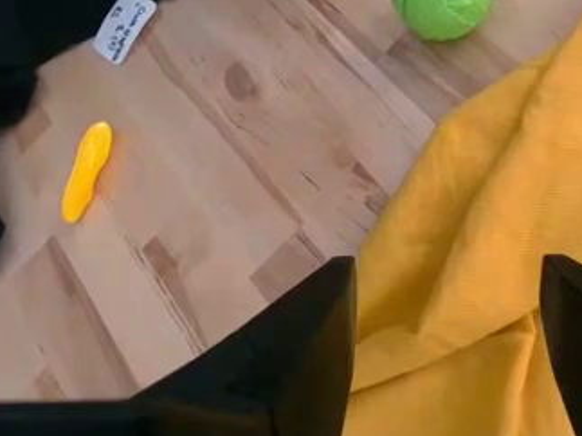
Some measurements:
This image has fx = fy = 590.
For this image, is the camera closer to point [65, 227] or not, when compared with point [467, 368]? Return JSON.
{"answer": false}

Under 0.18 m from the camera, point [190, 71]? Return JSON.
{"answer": false}

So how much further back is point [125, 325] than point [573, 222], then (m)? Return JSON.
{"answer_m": 0.126}

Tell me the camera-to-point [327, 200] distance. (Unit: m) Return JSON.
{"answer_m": 0.323}

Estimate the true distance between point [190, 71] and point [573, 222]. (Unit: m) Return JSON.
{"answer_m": 0.257}

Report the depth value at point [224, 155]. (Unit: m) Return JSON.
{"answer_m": 0.362}

